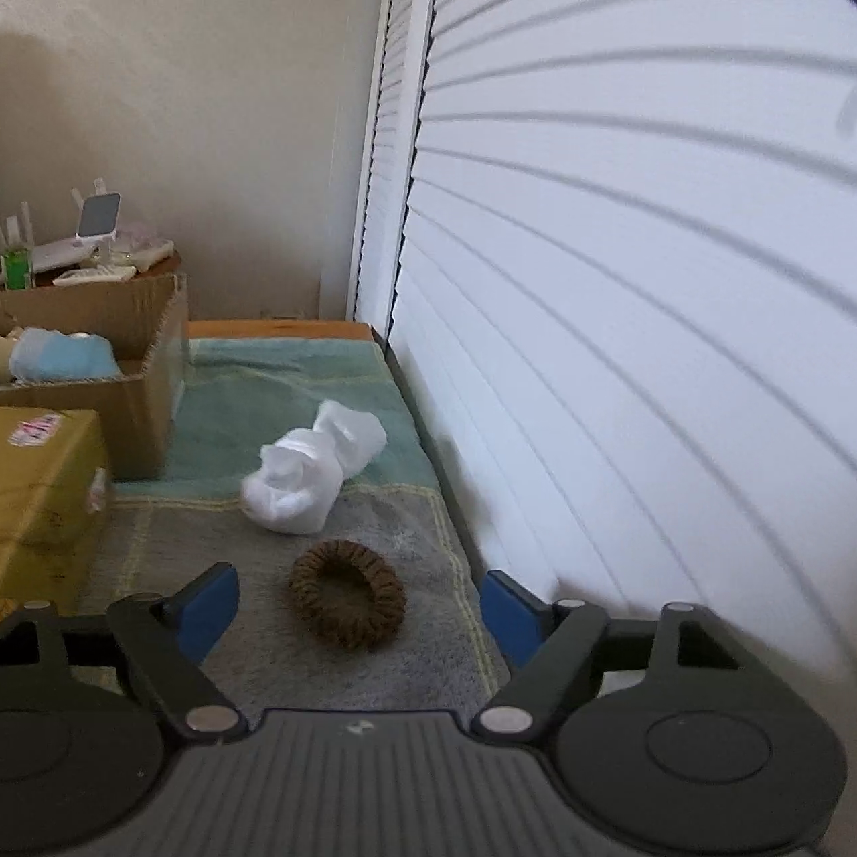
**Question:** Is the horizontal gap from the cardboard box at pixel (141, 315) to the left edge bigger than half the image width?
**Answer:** no

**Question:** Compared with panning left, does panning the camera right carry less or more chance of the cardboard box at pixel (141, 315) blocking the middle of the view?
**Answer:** less

